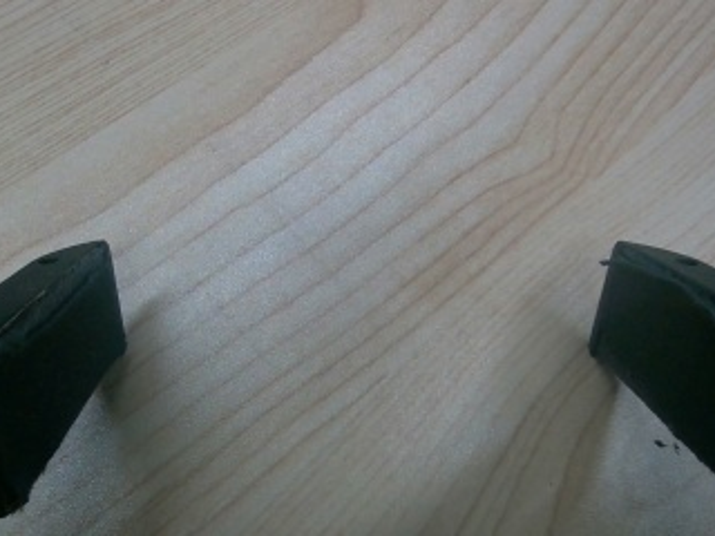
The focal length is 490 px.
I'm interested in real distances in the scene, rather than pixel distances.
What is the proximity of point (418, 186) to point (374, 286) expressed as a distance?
0.027m

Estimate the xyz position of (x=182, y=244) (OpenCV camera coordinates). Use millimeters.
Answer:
(-39, -5, 105)

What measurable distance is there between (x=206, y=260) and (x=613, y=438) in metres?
0.091

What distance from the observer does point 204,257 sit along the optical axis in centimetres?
10.4

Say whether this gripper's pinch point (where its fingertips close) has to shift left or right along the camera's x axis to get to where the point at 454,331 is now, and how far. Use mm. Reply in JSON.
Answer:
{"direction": "right", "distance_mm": 19}

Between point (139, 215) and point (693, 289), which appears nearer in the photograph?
point (693, 289)

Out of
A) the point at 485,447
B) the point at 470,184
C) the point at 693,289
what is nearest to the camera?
the point at 693,289

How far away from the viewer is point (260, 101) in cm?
12.0

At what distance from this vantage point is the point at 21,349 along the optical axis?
0.190 feet

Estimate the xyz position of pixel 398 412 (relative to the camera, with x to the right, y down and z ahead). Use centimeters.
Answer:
(0.8, 2.9, 9.7)

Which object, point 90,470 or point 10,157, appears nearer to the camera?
point 90,470

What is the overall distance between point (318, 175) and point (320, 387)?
1.92 inches

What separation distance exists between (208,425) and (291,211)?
49mm

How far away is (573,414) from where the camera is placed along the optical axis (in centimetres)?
10.0

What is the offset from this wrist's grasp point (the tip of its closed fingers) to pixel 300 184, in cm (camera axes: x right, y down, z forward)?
(-1.4, -2.2, 0.1)

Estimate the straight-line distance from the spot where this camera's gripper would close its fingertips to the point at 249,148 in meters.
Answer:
0.041

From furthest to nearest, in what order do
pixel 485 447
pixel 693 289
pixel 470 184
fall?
pixel 470 184
pixel 485 447
pixel 693 289

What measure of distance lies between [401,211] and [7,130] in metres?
0.097

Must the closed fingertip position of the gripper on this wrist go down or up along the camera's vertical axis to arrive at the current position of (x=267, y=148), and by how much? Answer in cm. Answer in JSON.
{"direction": "up", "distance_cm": 3.1}

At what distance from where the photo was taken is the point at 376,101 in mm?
123

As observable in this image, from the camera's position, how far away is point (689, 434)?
0.073m

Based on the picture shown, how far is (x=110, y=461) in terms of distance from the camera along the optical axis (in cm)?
8.9

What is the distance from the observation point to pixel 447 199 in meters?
0.114

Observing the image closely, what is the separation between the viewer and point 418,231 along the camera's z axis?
0.111m

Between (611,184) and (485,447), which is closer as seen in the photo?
(485,447)

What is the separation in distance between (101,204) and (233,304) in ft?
0.130

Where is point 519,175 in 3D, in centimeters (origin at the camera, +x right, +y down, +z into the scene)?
(3.8, -2.2, 11.8)
